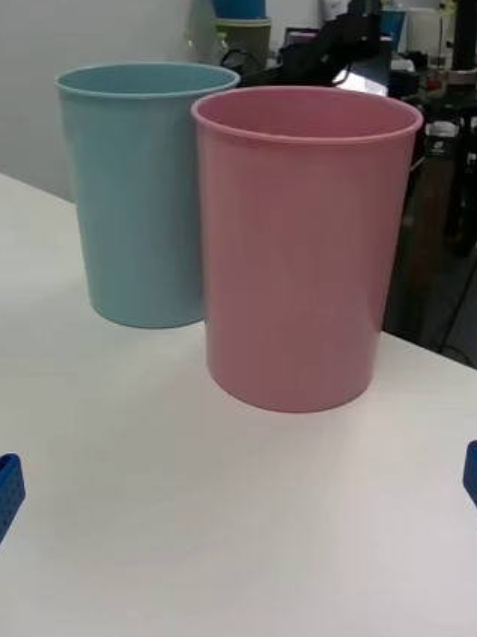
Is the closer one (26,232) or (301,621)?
(301,621)

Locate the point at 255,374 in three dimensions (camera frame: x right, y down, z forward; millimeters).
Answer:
(13, 43, 463)

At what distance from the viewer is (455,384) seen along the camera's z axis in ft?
1.655

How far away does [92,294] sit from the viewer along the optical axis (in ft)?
1.948

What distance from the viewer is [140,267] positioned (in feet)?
1.759

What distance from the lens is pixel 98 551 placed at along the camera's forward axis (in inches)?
14.26

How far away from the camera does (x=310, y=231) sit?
386 millimetres

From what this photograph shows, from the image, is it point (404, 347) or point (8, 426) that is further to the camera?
point (404, 347)

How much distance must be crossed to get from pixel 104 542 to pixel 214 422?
0.418 feet

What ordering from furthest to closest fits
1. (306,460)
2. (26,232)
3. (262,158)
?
(26,232) → (306,460) → (262,158)

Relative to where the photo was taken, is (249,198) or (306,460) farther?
(306,460)

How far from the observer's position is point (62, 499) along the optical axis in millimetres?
397

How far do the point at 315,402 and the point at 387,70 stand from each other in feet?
5.511

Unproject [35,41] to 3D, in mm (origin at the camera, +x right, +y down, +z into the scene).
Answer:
(-549, -749, 1562)

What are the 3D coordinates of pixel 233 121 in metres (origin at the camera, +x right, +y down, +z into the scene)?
(-0.004, -0.160, 0.474)

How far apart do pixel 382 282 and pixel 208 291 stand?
0.135 metres

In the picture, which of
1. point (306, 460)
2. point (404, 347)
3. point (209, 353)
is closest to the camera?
point (306, 460)

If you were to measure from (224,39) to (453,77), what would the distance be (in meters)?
1.355

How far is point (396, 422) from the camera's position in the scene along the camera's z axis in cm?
46.5

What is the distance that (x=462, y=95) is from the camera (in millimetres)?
806

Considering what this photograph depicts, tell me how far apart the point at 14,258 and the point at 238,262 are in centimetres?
38.5

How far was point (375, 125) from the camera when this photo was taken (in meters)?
0.452

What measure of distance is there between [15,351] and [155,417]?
0.162m
